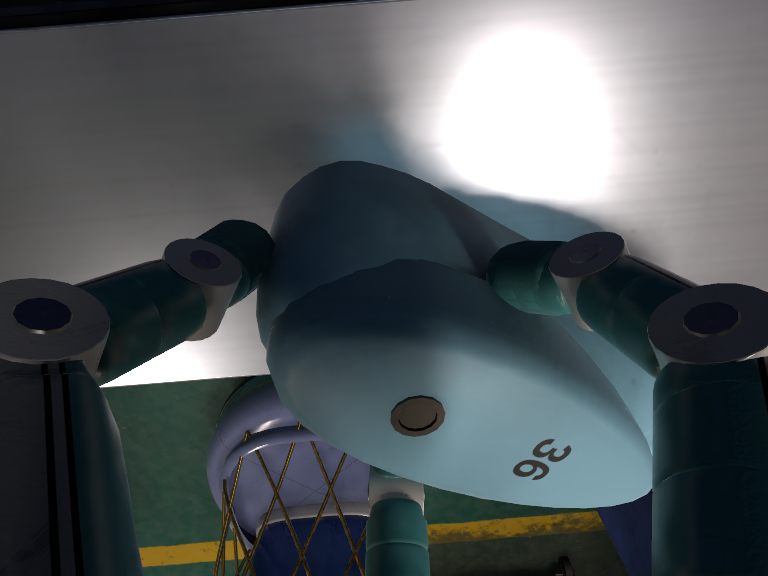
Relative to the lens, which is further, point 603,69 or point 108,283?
point 603,69

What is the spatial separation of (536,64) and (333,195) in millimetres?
133

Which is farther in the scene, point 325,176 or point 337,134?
point 337,134

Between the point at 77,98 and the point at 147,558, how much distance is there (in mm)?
1817

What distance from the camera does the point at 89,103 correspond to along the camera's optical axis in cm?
20.6

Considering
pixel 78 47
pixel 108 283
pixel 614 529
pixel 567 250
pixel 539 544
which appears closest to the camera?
pixel 108 283

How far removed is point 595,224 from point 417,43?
0.12 m

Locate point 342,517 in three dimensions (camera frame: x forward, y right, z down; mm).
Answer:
(1005, -89, 493)

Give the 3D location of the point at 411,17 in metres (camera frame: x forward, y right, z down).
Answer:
(0.195, 0.011, -0.113)

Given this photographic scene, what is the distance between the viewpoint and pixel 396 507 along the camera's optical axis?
133 mm

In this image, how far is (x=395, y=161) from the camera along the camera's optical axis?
0.22 m

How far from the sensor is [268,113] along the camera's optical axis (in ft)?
0.69

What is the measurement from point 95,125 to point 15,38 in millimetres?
42

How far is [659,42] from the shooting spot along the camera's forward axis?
203mm

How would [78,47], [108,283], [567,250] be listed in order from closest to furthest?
1. [108,283]
2. [567,250]
3. [78,47]

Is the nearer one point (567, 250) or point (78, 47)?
point (567, 250)

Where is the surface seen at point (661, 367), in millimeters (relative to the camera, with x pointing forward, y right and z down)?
(76, 45, 13)

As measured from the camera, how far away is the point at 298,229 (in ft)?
0.39

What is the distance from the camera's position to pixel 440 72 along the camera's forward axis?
205mm

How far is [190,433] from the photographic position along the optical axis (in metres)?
1.34

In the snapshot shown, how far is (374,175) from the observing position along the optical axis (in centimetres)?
14.3

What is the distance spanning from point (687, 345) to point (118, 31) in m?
0.23
